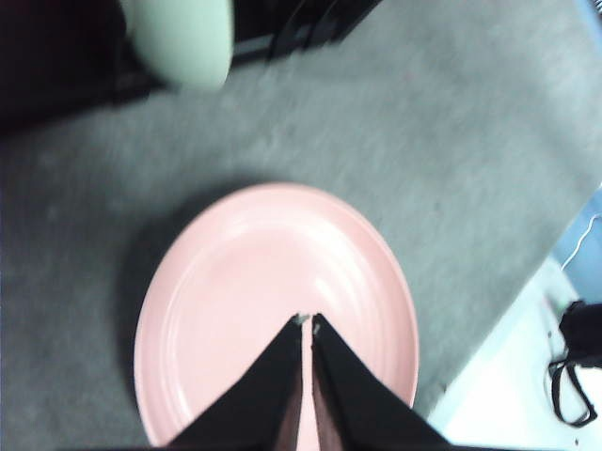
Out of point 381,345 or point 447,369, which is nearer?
point 381,345

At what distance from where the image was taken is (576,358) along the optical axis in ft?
1.469

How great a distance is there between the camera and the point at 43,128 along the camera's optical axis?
0.257 metres

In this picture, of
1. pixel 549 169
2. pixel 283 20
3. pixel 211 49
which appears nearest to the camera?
pixel 211 49

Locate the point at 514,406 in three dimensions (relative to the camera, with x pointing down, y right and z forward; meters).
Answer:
(0.170, 0.193, 0.404)

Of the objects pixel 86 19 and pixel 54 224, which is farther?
pixel 86 19

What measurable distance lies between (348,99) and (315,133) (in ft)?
0.188

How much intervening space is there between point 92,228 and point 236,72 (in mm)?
163

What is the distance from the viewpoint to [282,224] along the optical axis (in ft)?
1.015

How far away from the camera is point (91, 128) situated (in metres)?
0.271

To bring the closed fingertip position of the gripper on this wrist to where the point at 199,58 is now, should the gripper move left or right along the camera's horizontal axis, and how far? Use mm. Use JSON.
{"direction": "left", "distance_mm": 50}

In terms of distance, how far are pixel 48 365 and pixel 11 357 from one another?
0.018m

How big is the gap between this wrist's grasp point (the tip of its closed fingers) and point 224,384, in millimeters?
169

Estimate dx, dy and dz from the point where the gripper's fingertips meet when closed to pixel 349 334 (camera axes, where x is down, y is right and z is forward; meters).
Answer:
(0.053, 0.030, 0.202)

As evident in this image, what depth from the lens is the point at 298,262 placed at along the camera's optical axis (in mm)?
315

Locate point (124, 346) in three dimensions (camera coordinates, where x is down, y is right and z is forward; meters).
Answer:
(0.071, -0.108, 0.252)

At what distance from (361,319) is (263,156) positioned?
148 mm

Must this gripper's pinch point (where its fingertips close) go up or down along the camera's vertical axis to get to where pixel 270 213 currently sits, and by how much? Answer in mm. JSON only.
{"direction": "up", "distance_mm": 38}

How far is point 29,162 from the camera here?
0.249 meters

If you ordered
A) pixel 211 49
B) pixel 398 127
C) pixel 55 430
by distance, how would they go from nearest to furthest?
pixel 211 49, pixel 55 430, pixel 398 127

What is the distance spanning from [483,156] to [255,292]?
1.052ft

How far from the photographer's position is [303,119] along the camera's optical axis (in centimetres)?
36.1

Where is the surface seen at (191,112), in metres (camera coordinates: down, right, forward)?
(-0.082, -0.084, 0.309)

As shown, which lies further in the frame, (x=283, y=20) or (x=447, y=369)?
(x=447, y=369)

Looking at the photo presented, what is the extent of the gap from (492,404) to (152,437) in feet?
1.002

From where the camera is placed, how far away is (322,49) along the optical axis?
1.279 ft

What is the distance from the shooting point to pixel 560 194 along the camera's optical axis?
0.542 metres
